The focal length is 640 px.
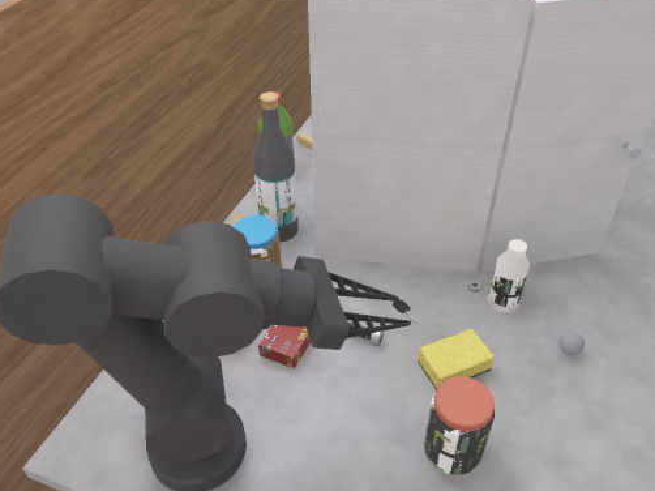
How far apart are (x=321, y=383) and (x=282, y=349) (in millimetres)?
84

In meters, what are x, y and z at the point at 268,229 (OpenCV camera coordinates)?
(-0.105, -0.029, 1.137)

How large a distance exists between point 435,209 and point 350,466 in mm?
458

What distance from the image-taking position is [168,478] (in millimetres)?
879

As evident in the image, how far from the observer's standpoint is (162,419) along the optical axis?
2.595 feet

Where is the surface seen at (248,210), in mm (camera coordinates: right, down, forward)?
(-165, -72, 1347)

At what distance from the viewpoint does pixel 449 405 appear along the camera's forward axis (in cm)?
84.6

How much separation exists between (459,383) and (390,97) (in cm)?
43.9

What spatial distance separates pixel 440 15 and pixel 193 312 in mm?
535

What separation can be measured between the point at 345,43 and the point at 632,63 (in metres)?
0.429

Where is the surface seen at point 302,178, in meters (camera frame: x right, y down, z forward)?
(-0.056, -0.149, 1.428)

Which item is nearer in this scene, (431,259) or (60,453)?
(60,453)

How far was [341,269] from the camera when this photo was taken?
3.992 ft

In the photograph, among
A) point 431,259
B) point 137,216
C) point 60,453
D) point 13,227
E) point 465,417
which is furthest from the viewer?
point 137,216

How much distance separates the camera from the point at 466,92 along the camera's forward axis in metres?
0.963

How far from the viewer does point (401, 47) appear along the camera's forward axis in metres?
0.930

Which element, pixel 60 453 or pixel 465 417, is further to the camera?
pixel 60 453

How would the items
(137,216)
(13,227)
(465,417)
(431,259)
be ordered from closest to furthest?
1. (13,227)
2. (465,417)
3. (431,259)
4. (137,216)

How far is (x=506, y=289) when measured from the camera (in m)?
1.094

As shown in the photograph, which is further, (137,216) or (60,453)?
(137,216)

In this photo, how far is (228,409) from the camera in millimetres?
955

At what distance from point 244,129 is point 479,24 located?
1.209m

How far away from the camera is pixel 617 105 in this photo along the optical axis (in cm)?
100.1
